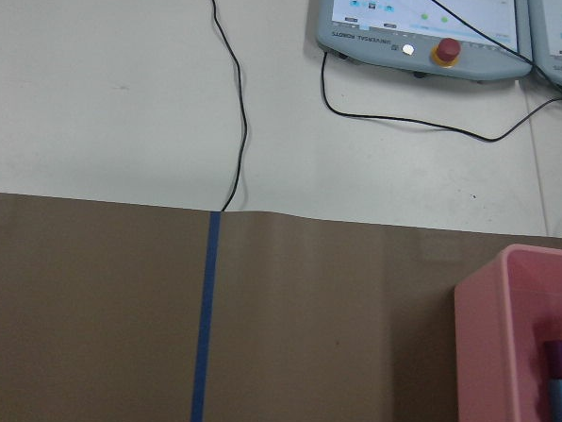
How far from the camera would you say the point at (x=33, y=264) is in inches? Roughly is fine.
About 16 inches.
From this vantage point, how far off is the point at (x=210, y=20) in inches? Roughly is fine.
About 25 inches.
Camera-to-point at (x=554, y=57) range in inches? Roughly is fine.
24 inches.
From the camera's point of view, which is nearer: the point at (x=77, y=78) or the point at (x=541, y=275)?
That's the point at (x=541, y=275).
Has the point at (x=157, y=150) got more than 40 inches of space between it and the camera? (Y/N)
N.
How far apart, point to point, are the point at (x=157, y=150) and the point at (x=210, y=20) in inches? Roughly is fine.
Looks like 9 inches.
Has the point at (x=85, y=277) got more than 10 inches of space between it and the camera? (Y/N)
Y.
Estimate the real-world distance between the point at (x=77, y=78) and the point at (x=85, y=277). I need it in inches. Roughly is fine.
Roughly 13 inches in a straight line.
